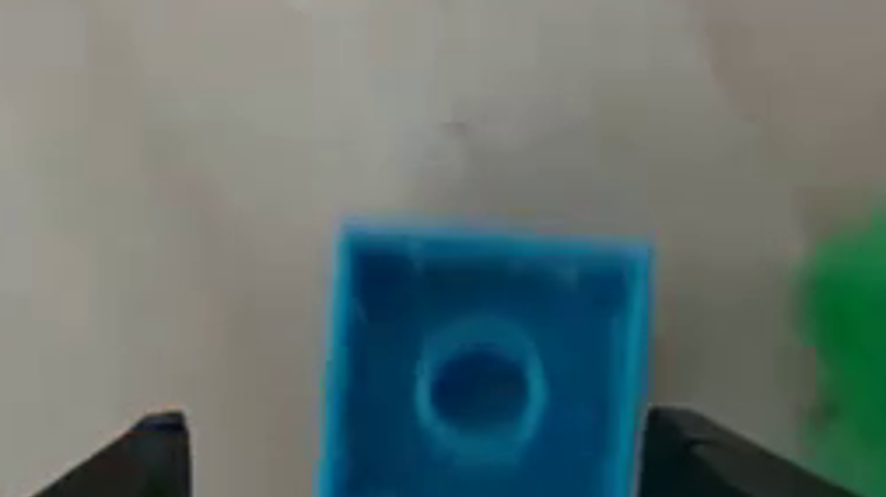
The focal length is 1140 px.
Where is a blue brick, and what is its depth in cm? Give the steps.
Location: (488, 341)
Edges: (326, 378), (640, 406)
Span in the image = sqrt((640 - 326)^2 + (406 - 378)^2) = 315 px
True span ≈ 3.1 cm
Depth = focal length * true span / span in the image = 1140 * 3.1 / 315 = 11.2 cm
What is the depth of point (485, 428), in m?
0.117
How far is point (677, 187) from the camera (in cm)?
13.6
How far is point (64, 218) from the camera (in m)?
0.144
